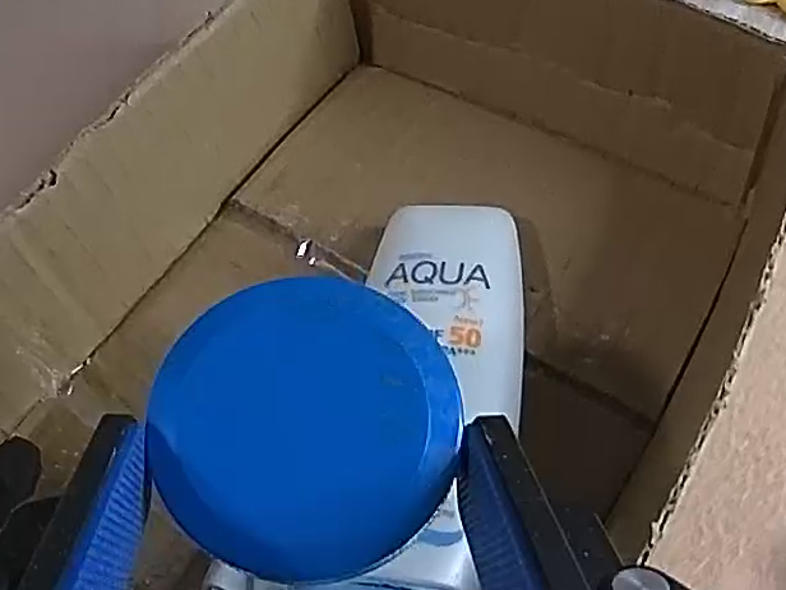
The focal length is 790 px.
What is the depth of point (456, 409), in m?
0.113
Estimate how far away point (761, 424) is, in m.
0.187
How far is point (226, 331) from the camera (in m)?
0.119
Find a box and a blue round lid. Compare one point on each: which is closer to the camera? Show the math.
Box: pixel (385, 73), depth ≈ 28.6 cm
Blue round lid: pixel (308, 406), depth ≈ 11.3 cm
Compare the depths: 11.3 < 28.6
Closer: blue round lid
